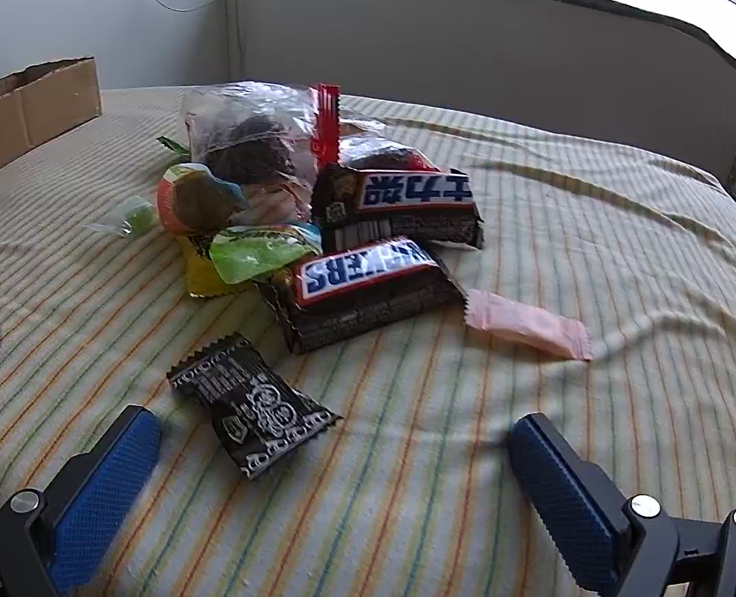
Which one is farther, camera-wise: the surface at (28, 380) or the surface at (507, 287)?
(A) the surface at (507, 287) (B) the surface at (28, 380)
(A) the surface at (507, 287)
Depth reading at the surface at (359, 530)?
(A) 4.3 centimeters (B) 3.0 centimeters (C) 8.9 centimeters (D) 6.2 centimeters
(C) 8.9 centimeters
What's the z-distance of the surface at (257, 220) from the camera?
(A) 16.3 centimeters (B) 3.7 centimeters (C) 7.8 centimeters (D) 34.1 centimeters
(A) 16.3 centimeters
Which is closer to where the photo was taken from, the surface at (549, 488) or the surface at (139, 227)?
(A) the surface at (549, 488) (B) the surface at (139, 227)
(A) the surface at (549, 488)
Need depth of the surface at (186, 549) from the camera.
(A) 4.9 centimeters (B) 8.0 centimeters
(B) 8.0 centimeters
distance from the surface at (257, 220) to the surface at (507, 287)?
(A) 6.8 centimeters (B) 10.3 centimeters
(B) 10.3 centimeters
